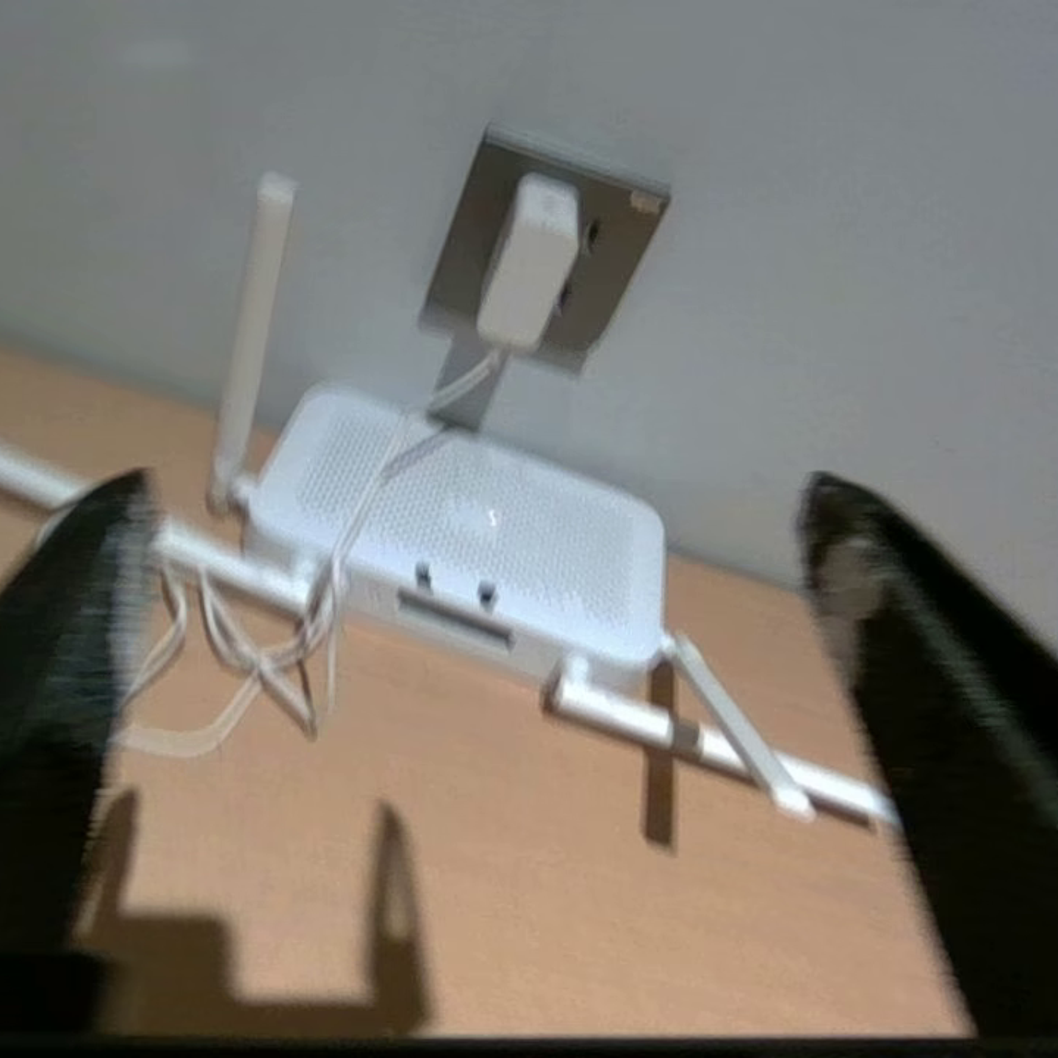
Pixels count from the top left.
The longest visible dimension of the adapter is 3 inches.
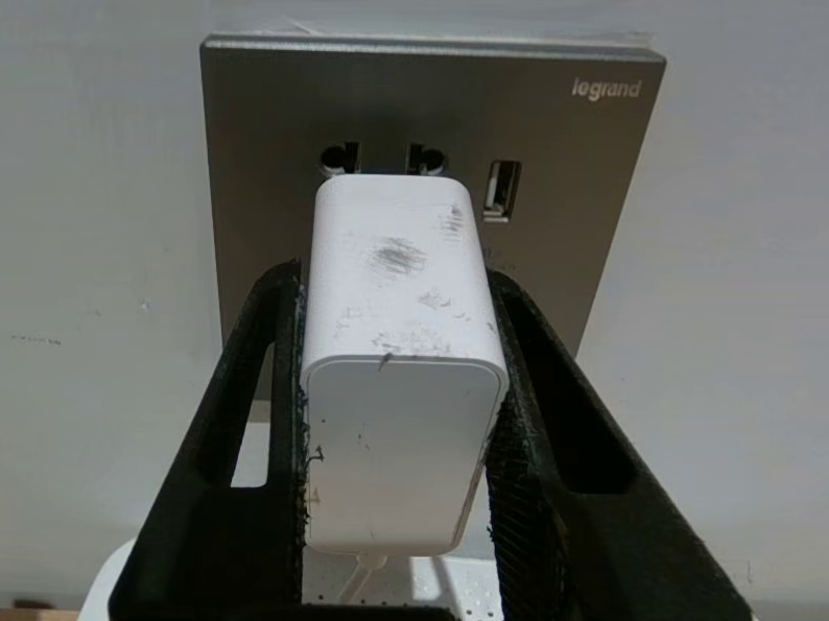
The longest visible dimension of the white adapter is 3 inches.
